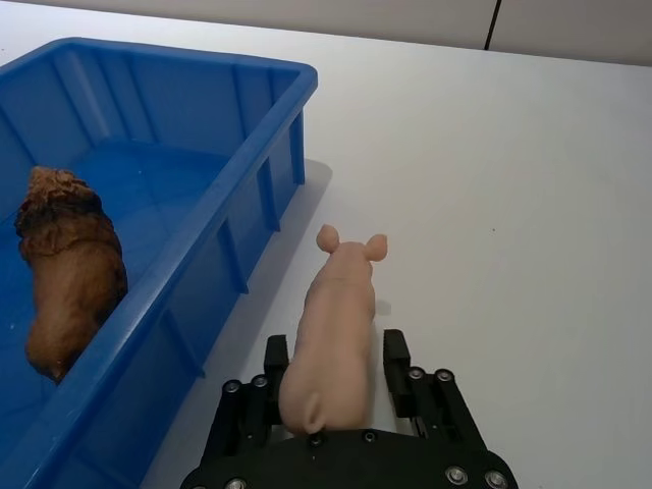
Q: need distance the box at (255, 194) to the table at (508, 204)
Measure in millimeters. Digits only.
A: 167
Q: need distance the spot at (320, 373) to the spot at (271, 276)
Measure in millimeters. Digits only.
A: 93
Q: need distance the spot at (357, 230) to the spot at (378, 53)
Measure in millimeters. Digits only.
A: 268
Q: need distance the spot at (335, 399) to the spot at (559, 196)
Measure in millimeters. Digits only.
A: 223
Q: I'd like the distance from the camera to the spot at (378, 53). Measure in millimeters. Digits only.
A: 424
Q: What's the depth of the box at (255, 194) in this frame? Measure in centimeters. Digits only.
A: 19.6
